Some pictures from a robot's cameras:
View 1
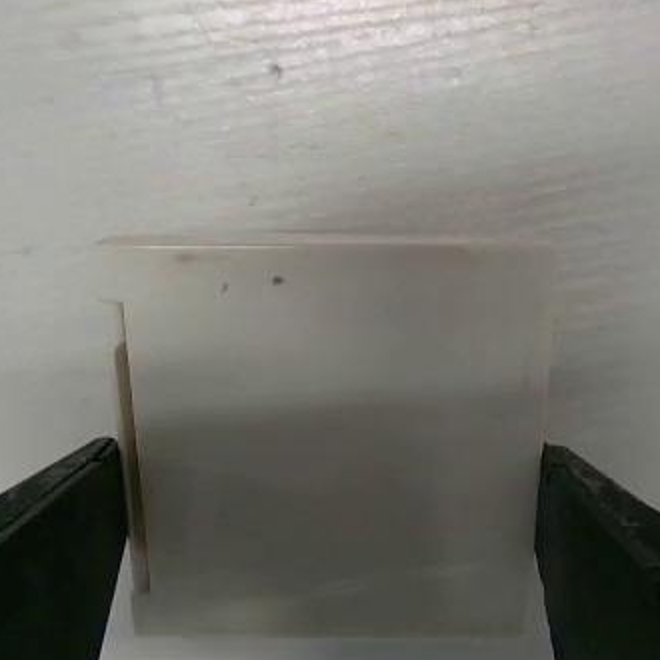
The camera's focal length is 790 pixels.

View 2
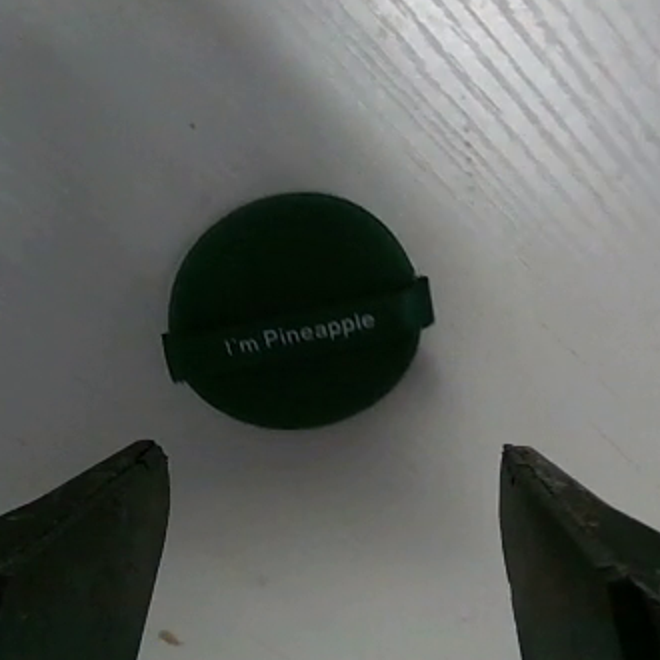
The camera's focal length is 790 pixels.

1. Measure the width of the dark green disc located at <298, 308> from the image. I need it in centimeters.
5.1
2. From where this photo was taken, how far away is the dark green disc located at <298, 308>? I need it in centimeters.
15.5
